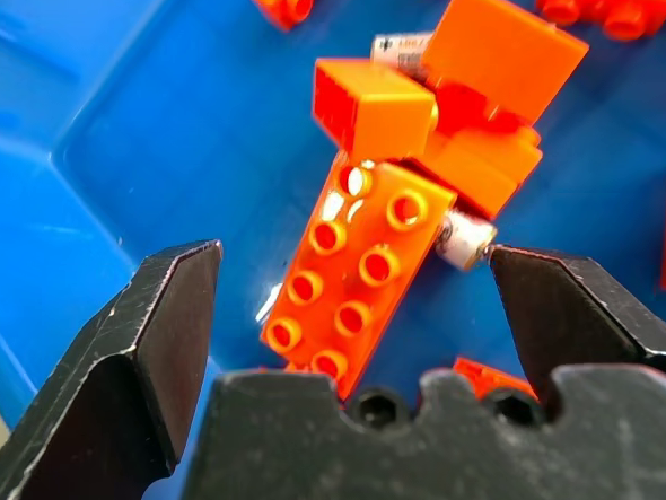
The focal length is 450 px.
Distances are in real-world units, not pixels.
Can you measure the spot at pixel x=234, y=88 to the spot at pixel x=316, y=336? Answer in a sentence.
The distance of the spot at pixel x=234, y=88 from the spot at pixel x=316, y=336 is about 9.8 cm.
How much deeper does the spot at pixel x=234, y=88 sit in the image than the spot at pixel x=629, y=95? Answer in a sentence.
The difference in camera distance, the spot at pixel x=234, y=88 minus the spot at pixel x=629, y=95, is 4.2 cm.
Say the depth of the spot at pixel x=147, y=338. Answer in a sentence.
From the lens, the spot at pixel x=147, y=338 is about 6.2 cm away.
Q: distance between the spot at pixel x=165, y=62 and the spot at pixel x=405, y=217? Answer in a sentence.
The estimated distance from the spot at pixel x=405, y=217 to the spot at pixel x=165, y=62 is 12.2 cm.
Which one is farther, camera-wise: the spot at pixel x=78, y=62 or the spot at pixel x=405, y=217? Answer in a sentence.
Of the spot at pixel x=78, y=62 and the spot at pixel x=405, y=217, the one farther from the camera is the spot at pixel x=78, y=62.
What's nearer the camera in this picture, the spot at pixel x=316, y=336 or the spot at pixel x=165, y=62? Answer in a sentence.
Checking the spot at pixel x=316, y=336 against the spot at pixel x=165, y=62, the one with less depth is the spot at pixel x=316, y=336.
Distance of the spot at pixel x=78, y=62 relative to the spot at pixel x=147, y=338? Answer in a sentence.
The spot at pixel x=147, y=338 and the spot at pixel x=78, y=62 are 15.6 cm apart.
